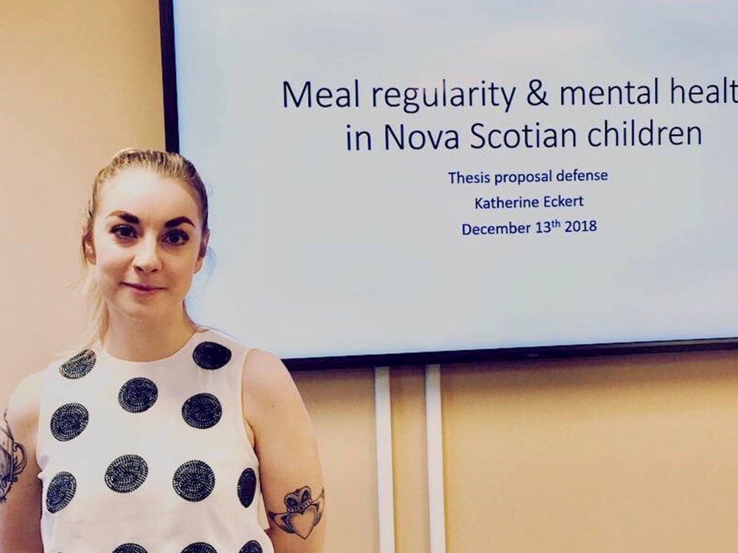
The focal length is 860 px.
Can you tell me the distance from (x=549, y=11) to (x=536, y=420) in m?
0.85

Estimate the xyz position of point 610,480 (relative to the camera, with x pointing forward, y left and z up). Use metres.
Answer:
(1.82, -0.52, -0.44)

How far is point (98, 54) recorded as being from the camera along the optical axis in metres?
1.69

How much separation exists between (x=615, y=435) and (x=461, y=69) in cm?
84

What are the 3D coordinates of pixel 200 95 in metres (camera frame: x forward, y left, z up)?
(1.66, 0.32, 0.35)

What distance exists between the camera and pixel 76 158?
5.58 ft

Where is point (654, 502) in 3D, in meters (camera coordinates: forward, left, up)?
(1.83, -0.62, -0.49)

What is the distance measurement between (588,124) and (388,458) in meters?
0.80

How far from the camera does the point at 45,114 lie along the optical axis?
1695 millimetres

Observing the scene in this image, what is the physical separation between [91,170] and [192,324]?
66cm

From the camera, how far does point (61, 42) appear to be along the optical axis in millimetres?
1690

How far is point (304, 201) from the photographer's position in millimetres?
1687

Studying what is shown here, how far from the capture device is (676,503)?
183cm

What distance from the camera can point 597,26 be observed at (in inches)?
67.9

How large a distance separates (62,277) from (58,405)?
2.15 ft

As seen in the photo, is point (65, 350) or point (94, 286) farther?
point (65, 350)

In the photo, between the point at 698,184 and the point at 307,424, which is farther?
the point at 698,184

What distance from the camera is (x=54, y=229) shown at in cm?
171

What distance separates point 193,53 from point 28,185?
41 centimetres

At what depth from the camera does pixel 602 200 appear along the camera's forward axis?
174cm

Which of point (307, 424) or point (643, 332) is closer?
point (307, 424)
